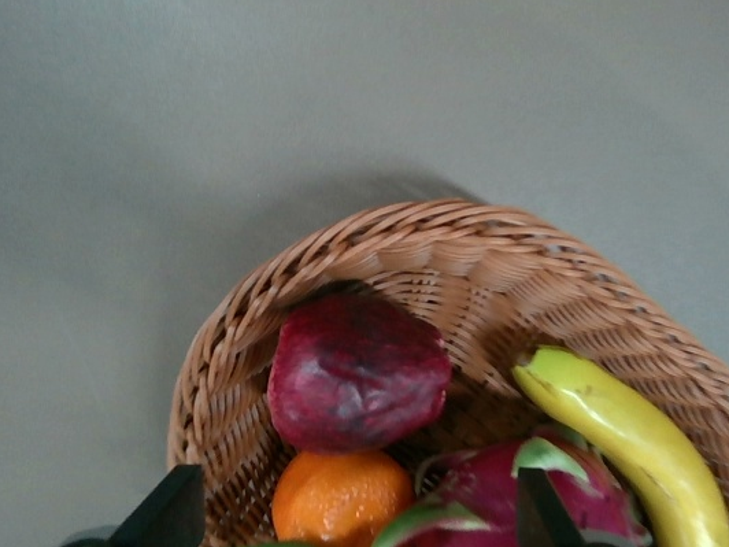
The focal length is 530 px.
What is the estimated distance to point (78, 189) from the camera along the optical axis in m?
0.276

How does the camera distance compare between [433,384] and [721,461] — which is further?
[721,461]

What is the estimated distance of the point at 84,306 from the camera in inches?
11.32

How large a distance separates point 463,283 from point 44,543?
0.941 feet

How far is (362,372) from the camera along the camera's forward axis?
21.4 cm

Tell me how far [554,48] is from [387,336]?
0.174 metres

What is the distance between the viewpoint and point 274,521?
9.96 inches

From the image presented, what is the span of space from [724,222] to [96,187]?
0.342 meters

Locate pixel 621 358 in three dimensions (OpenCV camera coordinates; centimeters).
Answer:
(13.6, 4.5, 27.1)

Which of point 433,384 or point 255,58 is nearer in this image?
point 433,384

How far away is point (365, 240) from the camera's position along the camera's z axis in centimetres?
22.0

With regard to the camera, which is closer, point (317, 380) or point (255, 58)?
point (317, 380)

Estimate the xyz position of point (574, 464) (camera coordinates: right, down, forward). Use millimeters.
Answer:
(91, 83, 222)

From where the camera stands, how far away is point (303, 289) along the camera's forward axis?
9.14 inches

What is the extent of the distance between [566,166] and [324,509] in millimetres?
214

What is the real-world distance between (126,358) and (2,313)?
0.066 meters

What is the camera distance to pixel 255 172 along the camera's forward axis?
27.7 cm

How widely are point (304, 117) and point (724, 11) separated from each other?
22.5 cm

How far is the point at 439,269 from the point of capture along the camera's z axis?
26.9 centimetres

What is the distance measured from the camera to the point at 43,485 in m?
0.306

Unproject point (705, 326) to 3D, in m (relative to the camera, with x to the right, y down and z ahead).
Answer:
(0.206, 0.032, 0.306)
